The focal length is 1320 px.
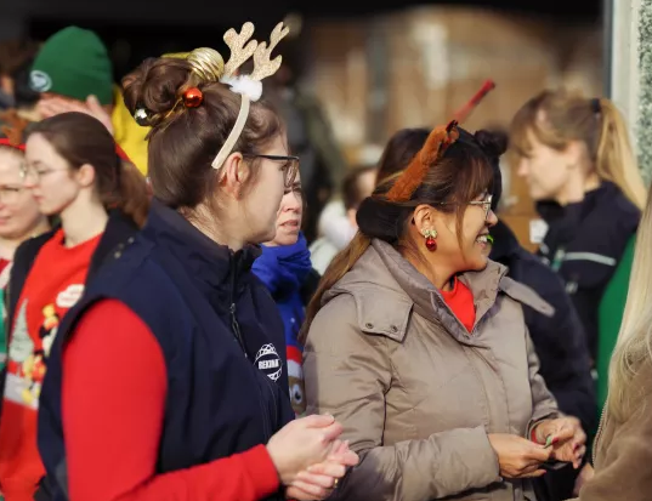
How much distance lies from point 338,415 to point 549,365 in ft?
3.82

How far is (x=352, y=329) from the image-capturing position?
3.37 metres

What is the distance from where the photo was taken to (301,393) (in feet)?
12.3

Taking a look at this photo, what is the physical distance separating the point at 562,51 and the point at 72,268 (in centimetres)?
1027

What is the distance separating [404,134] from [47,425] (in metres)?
2.10

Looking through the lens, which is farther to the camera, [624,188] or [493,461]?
[624,188]

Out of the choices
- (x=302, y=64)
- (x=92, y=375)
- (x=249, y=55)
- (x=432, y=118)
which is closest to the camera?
(x=92, y=375)

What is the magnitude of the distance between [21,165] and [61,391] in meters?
2.37

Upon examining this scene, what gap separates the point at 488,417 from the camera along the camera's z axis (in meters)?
3.40

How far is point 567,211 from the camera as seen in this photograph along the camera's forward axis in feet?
16.8

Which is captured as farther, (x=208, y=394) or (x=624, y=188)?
(x=624, y=188)

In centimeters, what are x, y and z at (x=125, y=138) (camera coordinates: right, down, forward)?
(-81, -45, 533)

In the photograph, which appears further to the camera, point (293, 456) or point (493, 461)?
point (493, 461)

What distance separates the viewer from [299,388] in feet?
12.8

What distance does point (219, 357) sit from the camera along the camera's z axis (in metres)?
2.46

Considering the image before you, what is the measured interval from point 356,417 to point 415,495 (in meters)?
0.24

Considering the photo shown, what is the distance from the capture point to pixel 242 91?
2.73 metres

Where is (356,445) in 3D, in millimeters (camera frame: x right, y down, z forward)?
(75, 481, 3259)

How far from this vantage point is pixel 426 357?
338cm

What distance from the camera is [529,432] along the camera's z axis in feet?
11.5

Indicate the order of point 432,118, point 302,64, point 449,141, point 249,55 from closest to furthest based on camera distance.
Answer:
point 249,55 → point 449,141 → point 432,118 → point 302,64

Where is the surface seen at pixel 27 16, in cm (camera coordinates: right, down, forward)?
(-333, -262, 1481)

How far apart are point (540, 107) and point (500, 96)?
758cm
